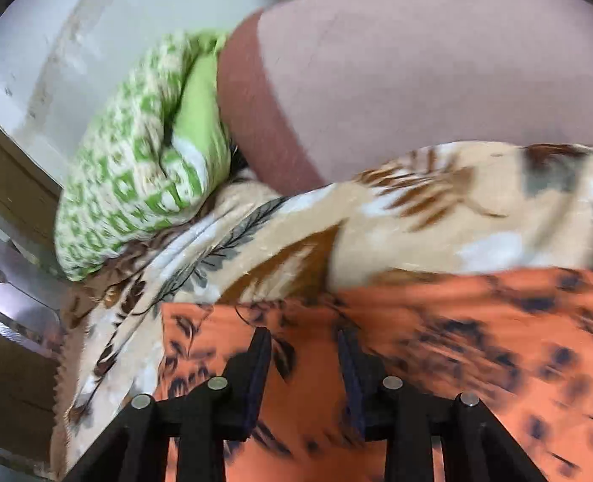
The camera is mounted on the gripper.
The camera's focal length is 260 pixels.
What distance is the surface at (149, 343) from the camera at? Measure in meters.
about 0.234 meters
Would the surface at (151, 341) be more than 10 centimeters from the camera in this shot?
yes
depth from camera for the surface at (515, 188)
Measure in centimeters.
about 14.2 centimeters
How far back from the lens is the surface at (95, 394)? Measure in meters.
about 0.239 meters
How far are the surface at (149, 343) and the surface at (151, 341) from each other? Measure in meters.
about 0.006 meters
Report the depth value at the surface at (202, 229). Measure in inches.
about 11.7 inches
